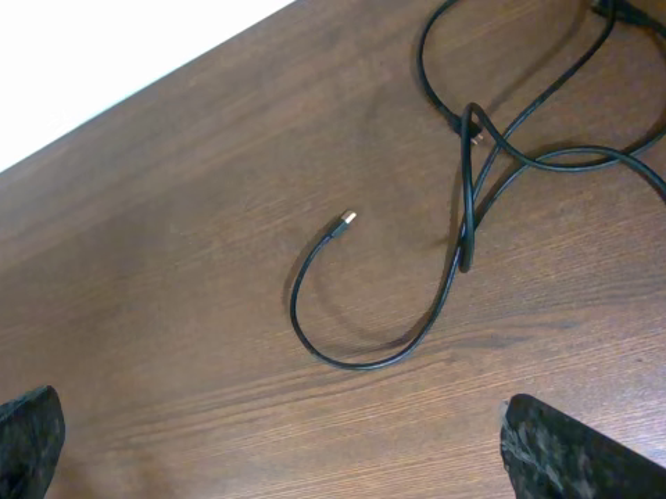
<question>How far off is the point at x=132, y=182 from whoever took this picture (centimeters)? A rough figure will do. Just the number.</question>
<answer>54</answer>
<question>Which one is closer up, the point at x=121, y=308 or the point at x=577, y=363?</question>
<answer>point at x=577, y=363</answer>
<question>How far are the point at x=577, y=363 and the point at x=501, y=76 from each other (centimeters)? A rough figure will do. Just the number.</question>
<answer>26</answer>
<question>What depth does the camera see the point at x=283, y=133 at (centimeters)? A rough figure will do. Just the number.</question>
<answer>49</answer>
<question>Camera distance of the point at x=501, y=76 (centimeters)? A rough figure will do. Just the number.</question>
<answer>44</answer>
<question>So how far away from us is the point at x=403, y=161 in this picture (centimeters)? A rough figure will do. Just the number.</question>
<answer>45</answer>
<question>Judging from the image, how far is the point at x=121, y=308 from the point at x=544, y=211 (centimeters)? A rough figure will do. Just the number.</question>
<answer>45</answer>
<question>Is the point at x=544, y=211 less than 74 centimeters out from the lens? Write 1 for yes and 0 for no.</question>
<answer>1</answer>
